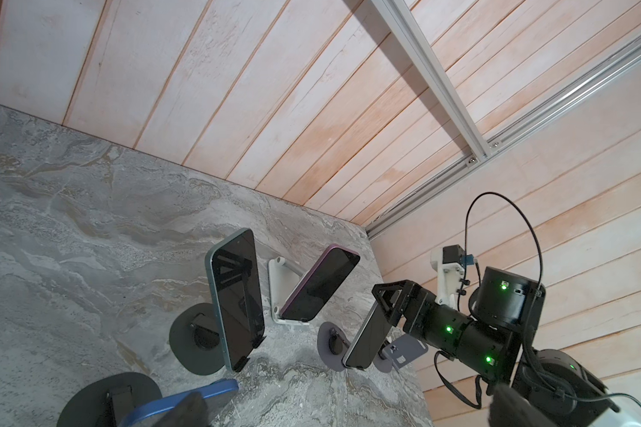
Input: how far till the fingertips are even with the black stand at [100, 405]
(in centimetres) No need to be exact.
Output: Approx. 12 centimetres
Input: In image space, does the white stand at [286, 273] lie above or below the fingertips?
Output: Above
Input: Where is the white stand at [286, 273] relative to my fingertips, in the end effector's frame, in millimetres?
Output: Left 107 millimetres, down 197 millimetres and forward 383 millimetres
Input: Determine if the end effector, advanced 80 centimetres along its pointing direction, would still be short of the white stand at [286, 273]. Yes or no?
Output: No
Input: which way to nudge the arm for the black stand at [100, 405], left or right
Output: Left
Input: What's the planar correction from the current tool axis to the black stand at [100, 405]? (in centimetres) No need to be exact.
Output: Left 23 centimetres and down 16 centimetres
